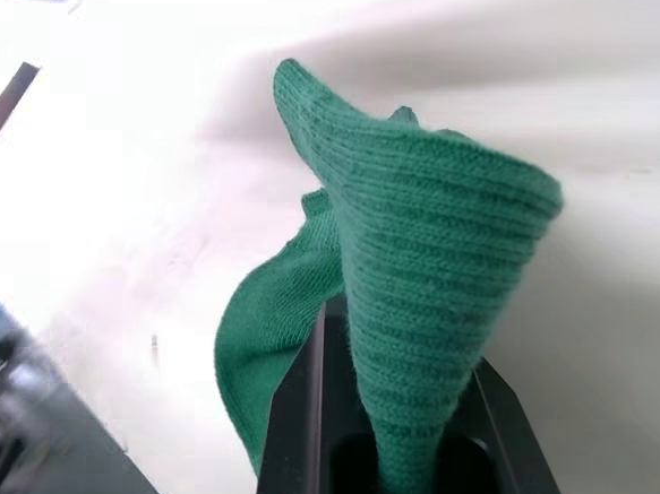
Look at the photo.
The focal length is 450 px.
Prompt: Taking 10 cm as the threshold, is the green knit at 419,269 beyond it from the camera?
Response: no

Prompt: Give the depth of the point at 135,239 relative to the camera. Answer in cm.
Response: It's roughly 27.8 cm from the lens.

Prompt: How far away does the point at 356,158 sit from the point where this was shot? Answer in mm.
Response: Its depth is about 60 mm.

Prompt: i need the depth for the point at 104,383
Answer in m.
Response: I'd estimate 0.235 m.

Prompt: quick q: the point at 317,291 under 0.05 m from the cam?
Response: no

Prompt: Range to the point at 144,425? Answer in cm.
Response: Roughly 20.4 cm from the viewpoint.

